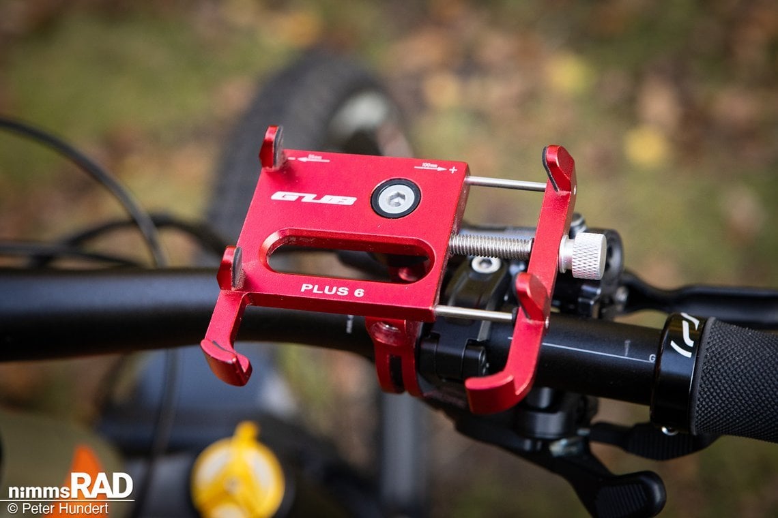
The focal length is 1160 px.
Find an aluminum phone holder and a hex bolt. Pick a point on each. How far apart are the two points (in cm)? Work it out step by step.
Aluminum phone holder: at (390, 229), depth ≈ 33.4 cm
Hex bolt: at (395, 198), depth ≈ 34.2 cm
Gap in the image plane ≈ 0.9 cm
Depth gap = 34.2 − 33.4 = 0.8 cm
Total distance = √(gap in the image plane² + depth gap²) = √(0.9² + 0.8²) = 1.2 cm
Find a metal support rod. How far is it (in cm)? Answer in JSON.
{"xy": [505, 183], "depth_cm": 34.1}
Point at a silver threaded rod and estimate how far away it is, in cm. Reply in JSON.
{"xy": [489, 246], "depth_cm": 33.0}
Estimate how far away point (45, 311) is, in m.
0.367
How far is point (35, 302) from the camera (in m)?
0.368
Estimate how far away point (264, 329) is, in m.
0.362
